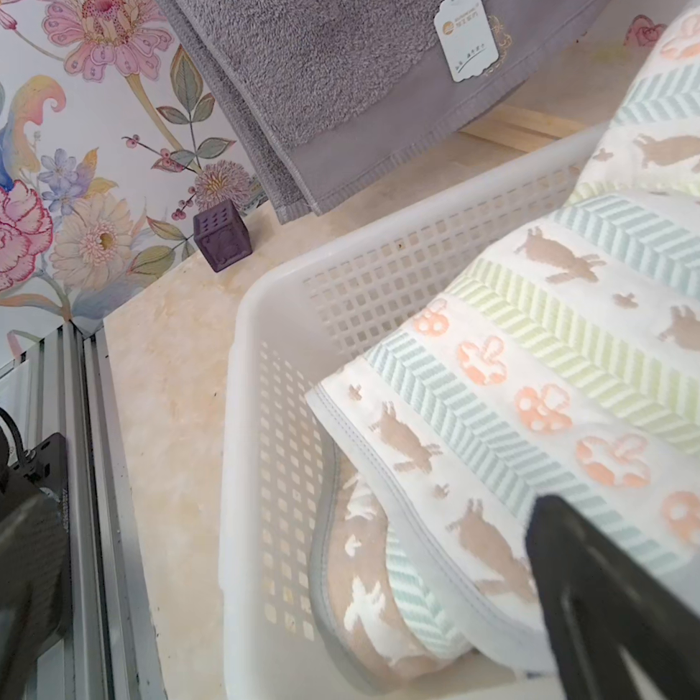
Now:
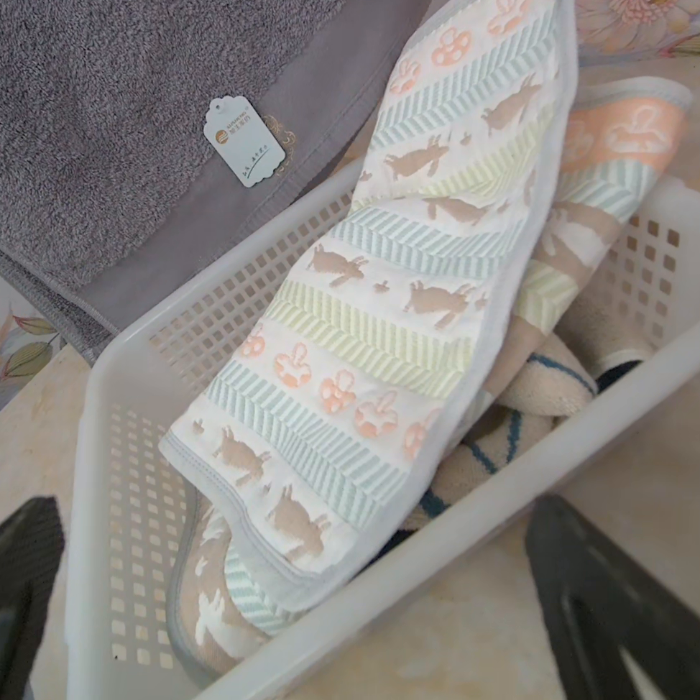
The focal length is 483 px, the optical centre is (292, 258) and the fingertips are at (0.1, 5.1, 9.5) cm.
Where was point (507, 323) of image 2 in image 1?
out of view
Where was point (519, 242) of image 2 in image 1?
out of view
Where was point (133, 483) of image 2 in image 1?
[278, 430]
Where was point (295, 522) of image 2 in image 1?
[491, 550]
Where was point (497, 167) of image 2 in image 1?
out of view
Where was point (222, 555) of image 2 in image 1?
[381, 544]
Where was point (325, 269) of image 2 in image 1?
[543, 258]
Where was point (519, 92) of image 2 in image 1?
out of view
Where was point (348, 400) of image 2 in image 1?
[560, 423]
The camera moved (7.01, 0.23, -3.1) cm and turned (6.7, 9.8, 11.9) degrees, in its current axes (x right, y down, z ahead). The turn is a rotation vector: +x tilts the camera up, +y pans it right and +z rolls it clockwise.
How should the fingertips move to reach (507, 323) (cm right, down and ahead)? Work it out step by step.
In image 1: out of view, so can't triangulate
Depth by eye ≈ 20.2 cm
Right of the camera = (x − centre x) × depth / focal length = (507 − 292) × 20.2 / 483 = 9.0 cm
Down from the camera = (y − centre y) × depth / focal length = (323 − 258) × 20.2 / 483 = 2.7 cm
Offset = (right, down, depth) − fingertips = (9.0, 2.7, 20.2) − (0.1, 5.1, 9.5) = (8.9, -2.4, 10.7) cm
Is that point where the fingertips would close? no
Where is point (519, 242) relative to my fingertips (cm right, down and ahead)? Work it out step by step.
In image 1: out of view, so can't triangulate
Depth by eye ≈ 21.7 cm
Right of the camera = (x − centre x) × depth / focal length = (519 − 292) × 21.7 / 483 = 10.2 cm
Down from the camera = (y − centre y) × depth / focal length = (242 − 258) × 21.7 / 483 = -0.7 cm
Offset = (right, down, depth) − fingertips = (10.2, -0.7, 21.7) − (0.1, 5.1, 9.5) = (10.1, -5.8, 12.2) cm
Is that point where the fingertips would close? no
